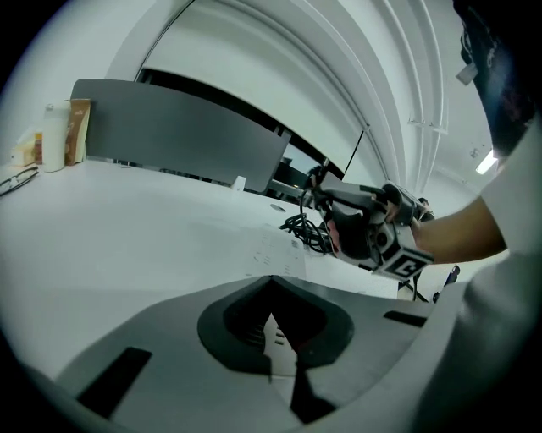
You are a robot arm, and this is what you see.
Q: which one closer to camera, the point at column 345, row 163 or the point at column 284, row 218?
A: the point at column 284, row 218
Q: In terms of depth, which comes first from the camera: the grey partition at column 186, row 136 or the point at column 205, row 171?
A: the grey partition at column 186, row 136
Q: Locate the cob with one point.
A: no cob in view
